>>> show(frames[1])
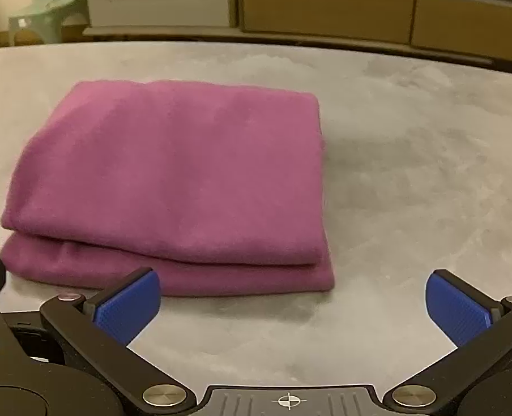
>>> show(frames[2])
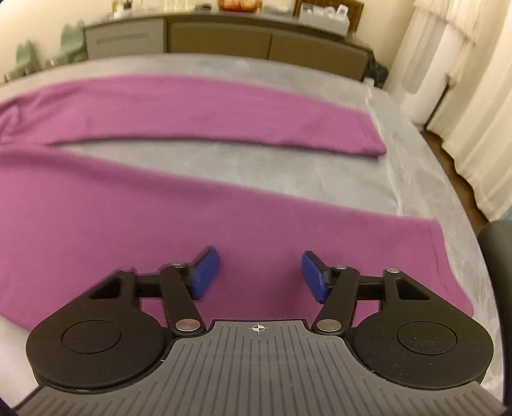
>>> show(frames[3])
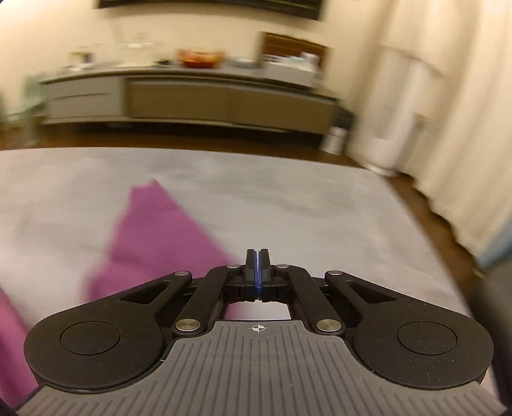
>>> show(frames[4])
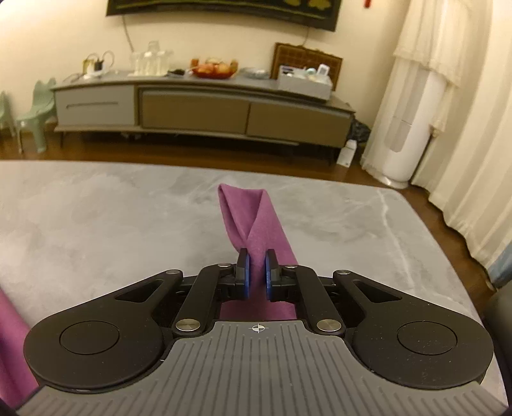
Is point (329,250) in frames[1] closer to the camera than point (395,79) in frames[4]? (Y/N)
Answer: Y.
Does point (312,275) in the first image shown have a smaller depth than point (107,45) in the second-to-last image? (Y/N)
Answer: Y.
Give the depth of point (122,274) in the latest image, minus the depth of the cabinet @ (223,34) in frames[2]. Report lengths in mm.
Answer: -781mm.
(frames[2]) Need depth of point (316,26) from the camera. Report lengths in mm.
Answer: ~1043mm.
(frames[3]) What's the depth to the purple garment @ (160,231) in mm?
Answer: ~275mm.
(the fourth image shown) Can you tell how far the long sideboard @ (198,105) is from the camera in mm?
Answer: ~1093mm.
